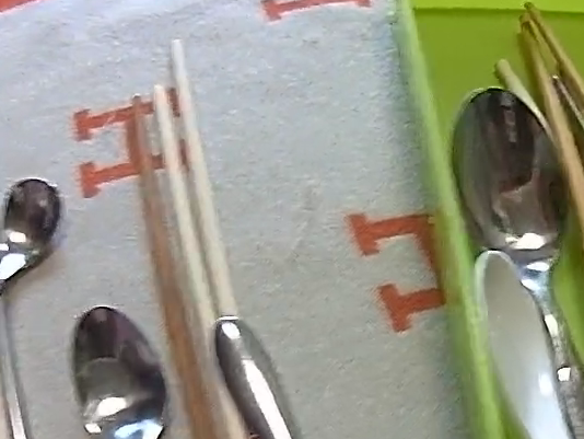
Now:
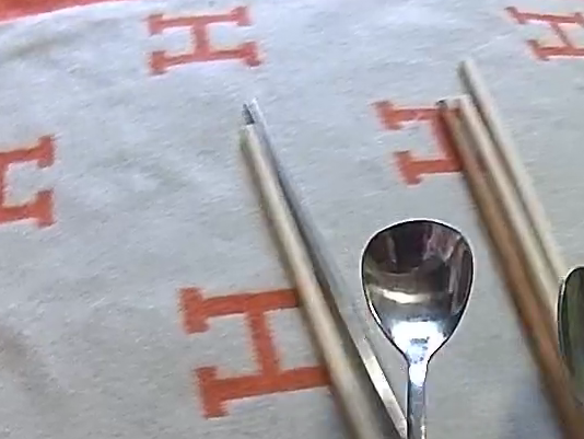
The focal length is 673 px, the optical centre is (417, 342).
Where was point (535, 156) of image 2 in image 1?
[229, 137]
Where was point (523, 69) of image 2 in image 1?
[244, 37]
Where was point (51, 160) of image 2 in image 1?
out of view
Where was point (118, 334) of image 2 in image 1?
out of view
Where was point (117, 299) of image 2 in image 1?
out of view
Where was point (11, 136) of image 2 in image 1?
out of view
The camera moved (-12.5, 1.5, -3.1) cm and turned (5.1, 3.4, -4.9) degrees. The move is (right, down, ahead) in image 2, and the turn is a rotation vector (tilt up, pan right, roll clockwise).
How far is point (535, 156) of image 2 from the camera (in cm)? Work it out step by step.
Same point in image 1: (229, 137)
Lens distortion: too large to triangulate
Estimated depth: about 26.4 cm
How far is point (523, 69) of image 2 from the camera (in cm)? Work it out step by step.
Same point in image 1: (244, 37)
Lens distortion: too large to triangulate
Estimated depth: about 28.9 cm
